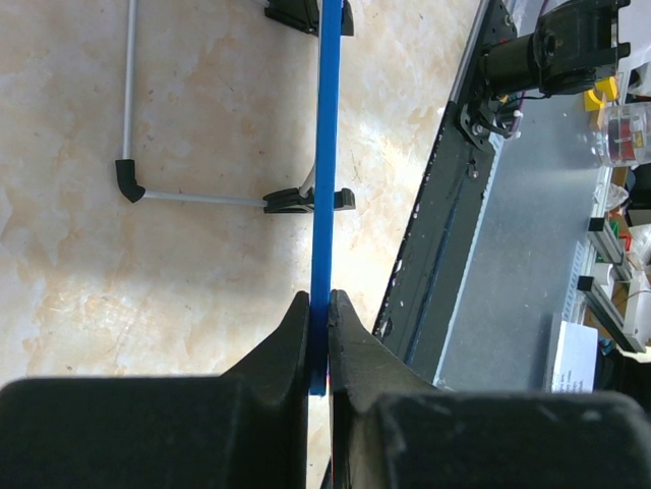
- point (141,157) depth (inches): 11
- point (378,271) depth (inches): 17
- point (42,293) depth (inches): 9
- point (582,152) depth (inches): 33
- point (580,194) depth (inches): 32
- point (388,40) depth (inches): 17
